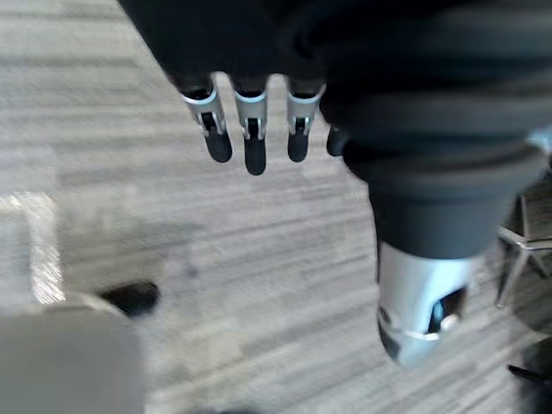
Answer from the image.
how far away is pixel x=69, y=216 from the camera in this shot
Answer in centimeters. 47 centimeters
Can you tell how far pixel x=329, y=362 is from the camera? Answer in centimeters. 61 centimeters
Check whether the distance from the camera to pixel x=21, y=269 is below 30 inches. yes
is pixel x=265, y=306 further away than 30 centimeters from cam yes
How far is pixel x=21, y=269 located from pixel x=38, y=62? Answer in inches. 15 inches
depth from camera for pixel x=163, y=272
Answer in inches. 20 inches
